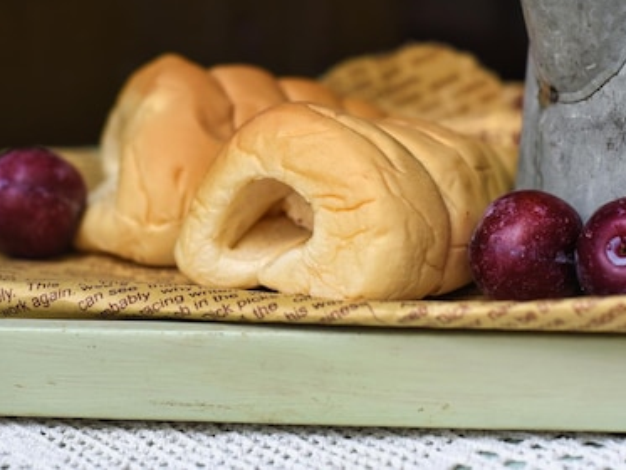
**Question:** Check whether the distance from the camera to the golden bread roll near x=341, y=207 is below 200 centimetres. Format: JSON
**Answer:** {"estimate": true}

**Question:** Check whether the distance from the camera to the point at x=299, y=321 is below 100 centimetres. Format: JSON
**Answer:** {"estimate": true}

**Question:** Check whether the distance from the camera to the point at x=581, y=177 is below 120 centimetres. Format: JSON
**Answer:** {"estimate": true}

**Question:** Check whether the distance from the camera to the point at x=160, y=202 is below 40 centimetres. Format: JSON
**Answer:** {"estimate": false}

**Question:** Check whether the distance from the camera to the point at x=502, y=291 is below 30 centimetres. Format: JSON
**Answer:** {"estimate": false}

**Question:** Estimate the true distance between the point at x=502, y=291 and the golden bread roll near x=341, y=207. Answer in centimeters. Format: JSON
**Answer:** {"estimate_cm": 6.4}

